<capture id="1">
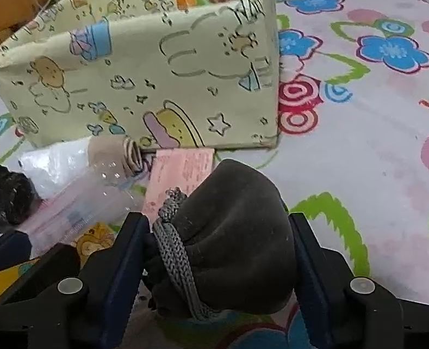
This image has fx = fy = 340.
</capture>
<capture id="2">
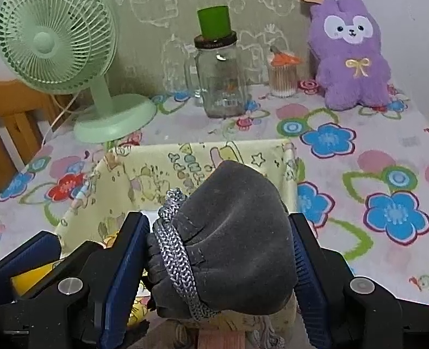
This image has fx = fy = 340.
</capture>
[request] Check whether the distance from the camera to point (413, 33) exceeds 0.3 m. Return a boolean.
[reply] True
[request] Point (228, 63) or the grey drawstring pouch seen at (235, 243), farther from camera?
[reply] Point (228, 63).
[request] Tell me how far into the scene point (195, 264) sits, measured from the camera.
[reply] 0.105 m.
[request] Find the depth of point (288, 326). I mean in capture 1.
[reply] 0.136 m.
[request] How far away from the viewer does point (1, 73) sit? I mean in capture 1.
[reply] 0.189 m.
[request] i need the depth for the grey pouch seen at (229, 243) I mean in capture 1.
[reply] 0.105 m.
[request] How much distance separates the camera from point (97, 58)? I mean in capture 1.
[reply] 0.179 m.
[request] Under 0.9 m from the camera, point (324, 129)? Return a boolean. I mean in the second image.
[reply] True
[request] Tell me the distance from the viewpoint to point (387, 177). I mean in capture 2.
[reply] 0.389 m.
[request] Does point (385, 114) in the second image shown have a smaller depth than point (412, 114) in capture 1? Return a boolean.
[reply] False
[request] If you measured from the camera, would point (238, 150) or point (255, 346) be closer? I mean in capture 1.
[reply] Point (255, 346).
